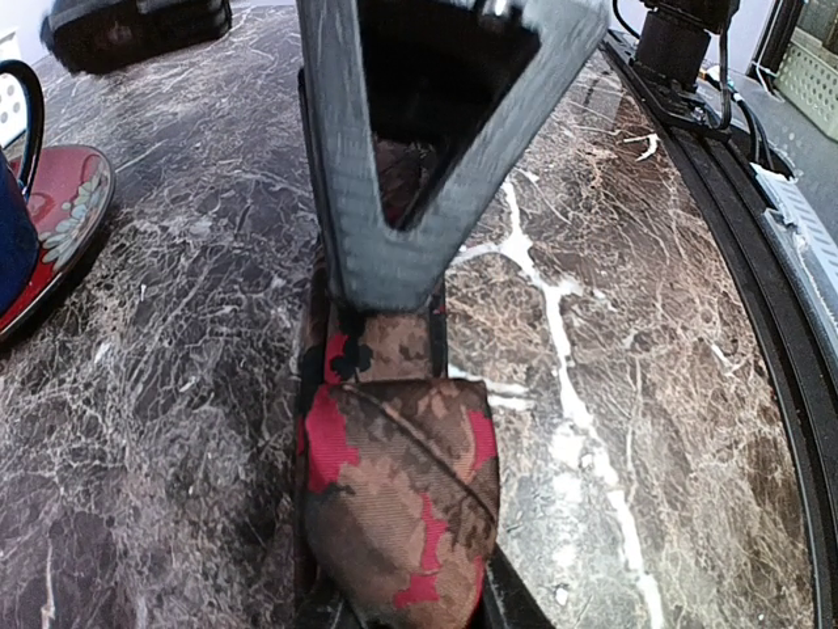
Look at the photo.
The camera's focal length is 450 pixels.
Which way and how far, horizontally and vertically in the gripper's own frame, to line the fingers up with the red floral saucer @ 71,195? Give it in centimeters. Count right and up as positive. [-17.3, 7.1]
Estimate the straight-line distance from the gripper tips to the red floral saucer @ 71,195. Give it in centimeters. 22.3
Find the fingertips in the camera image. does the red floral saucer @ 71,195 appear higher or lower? higher
